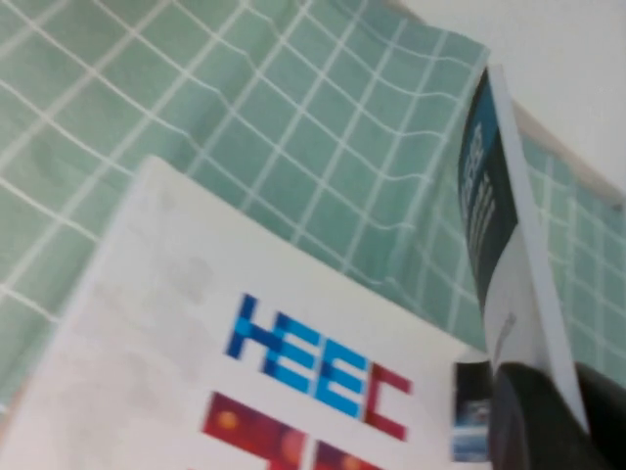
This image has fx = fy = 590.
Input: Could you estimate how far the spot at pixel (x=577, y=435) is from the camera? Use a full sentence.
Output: From the lens, the spot at pixel (x=577, y=435) is about 86 millimeters away.
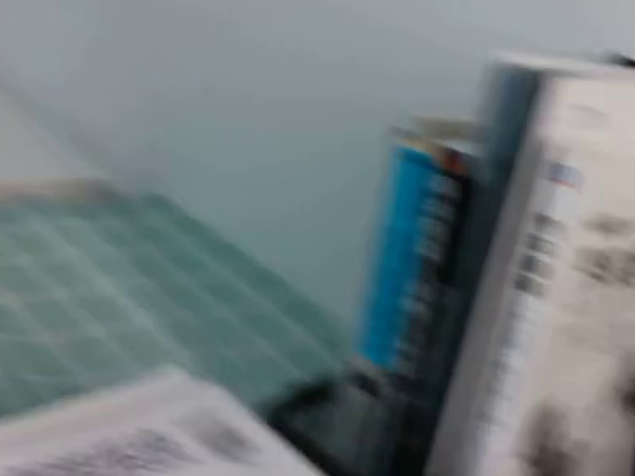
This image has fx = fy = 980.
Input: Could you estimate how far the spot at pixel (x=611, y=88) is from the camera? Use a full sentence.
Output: From the lens, the spot at pixel (x=611, y=88) is about 378 millimeters away.
